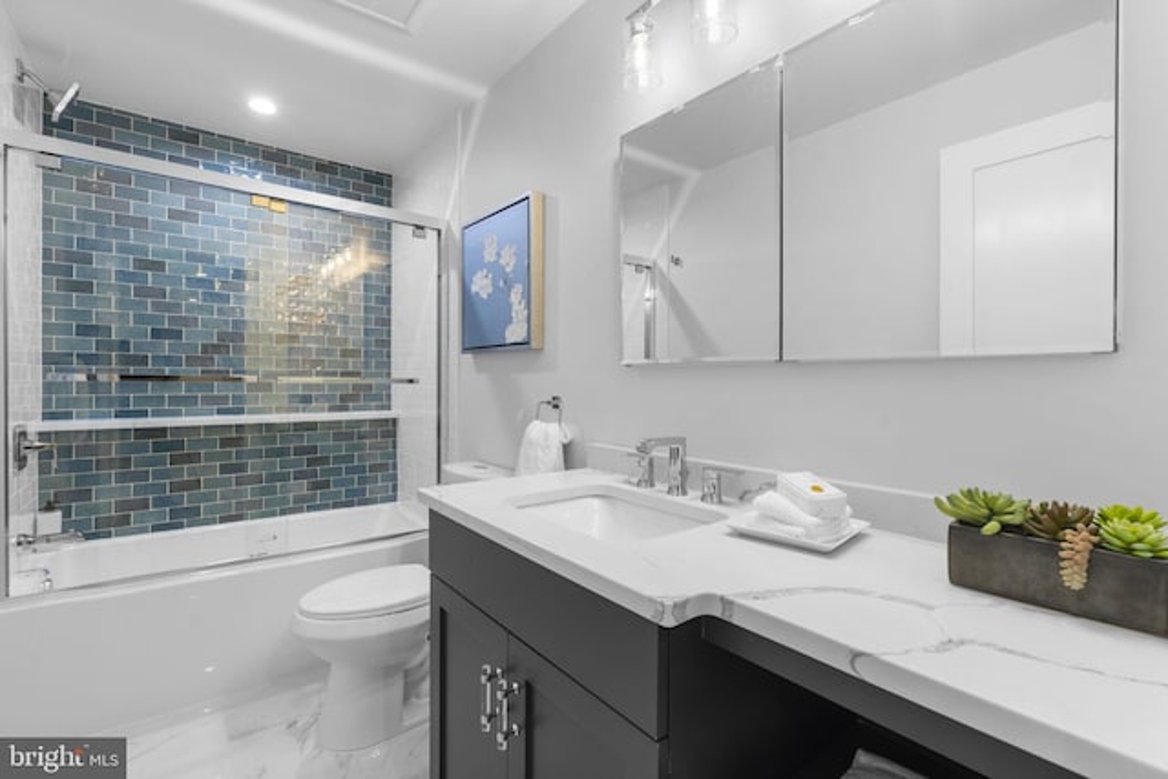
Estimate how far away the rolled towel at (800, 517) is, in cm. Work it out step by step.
Edge pixels: (751, 505), (848, 525)
Real size ~ 17.1 cm
Size in the image = sqrt((848 - 751)**2 + (525 - 505)**2) = 99 px
Focal length ~ 560 px
Distance = focal length * real size / size in the image = 560 * 17.1 / 99 = 96.7 cm
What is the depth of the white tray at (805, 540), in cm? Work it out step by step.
Edge pixels: (727, 524), (865, 532)
Real size ~ 24.2 cm
Size in the image = sqrt((865 - 727)**2 + (532 - 524)**2) = 138 px
Distance = focal length * real size / size in the image = 560 * 24.2 / 138 = 98.2 cm
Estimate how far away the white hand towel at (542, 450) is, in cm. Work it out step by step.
Edge pixels: (540, 419), (540, 473)
Real size ~ 18.3 cm
Size in the image = 473 - 419 = 54 px
Distance = focal length * real size / size in the image = 560 * 18.3 / 54 = 189.8 cm
